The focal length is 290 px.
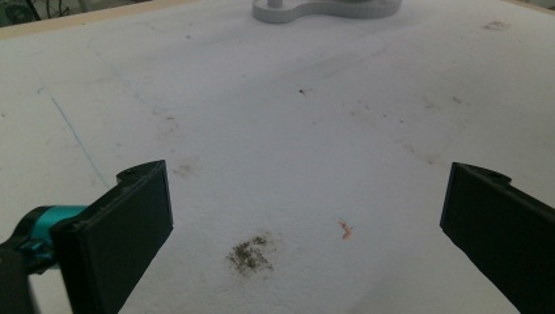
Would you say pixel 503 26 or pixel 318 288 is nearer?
pixel 318 288

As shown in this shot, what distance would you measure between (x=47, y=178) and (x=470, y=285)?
9.98 inches

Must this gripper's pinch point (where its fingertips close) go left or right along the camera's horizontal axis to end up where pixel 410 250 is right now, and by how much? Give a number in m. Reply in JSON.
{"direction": "right", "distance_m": 0.066}

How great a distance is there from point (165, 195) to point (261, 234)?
0.080 m

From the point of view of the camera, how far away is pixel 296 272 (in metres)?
0.146

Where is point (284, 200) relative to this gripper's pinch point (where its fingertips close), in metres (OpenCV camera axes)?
(-0.005, 0.020, 0.065)

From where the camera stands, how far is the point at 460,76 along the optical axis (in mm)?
326

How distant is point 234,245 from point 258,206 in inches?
1.15

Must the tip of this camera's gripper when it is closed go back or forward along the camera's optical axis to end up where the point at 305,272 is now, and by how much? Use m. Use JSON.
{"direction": "forward", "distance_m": 0.033}

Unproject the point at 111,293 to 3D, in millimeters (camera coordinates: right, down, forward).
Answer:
(-38, 31, 65)

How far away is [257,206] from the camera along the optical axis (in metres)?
0.174

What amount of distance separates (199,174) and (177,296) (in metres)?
0.077

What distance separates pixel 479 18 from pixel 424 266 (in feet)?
1.619

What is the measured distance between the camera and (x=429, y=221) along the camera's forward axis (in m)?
0.175

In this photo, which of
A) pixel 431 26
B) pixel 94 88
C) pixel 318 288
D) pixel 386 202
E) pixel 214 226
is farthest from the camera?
pixel 431 26

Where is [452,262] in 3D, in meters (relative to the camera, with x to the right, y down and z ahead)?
(0.097, 0.058, 0.157)

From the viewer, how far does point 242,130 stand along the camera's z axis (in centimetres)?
22.5

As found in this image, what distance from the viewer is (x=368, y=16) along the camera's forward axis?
1.383 feet

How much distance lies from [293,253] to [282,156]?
0.075 m

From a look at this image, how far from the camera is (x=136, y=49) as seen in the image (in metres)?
0.309

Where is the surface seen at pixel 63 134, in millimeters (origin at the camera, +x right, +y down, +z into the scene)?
(-157, -17, 207)

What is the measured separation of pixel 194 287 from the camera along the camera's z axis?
13.7 centimetres

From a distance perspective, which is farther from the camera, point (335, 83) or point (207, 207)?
point (335, 83)

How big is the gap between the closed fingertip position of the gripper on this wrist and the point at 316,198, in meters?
0.072

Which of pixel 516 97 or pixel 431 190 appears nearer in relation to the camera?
pixel 431 190

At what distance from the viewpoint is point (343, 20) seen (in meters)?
0.425

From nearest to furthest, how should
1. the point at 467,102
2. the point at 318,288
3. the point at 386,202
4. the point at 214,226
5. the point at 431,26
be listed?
the point at 318,288
the point at 214,226
the point at 386,202
the point at 467,102
the point at 431,26
